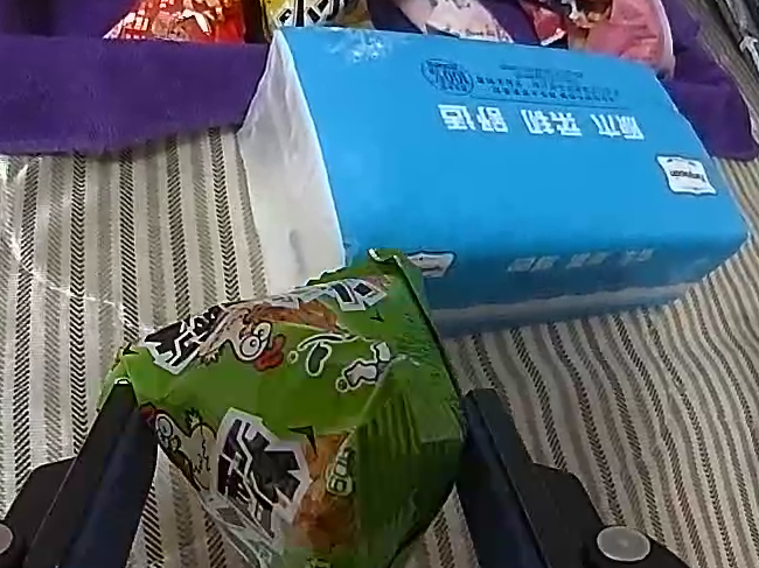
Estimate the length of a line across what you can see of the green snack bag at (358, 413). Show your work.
Physical size ≈ 4.5 cm
Edge pixels: (215, 520), (441, 353)
Size in the image = √((441 - 215)² + (520 - 353)²) = 281 px
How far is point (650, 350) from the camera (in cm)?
24.7
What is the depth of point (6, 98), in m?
0.212
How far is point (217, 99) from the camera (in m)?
0.234
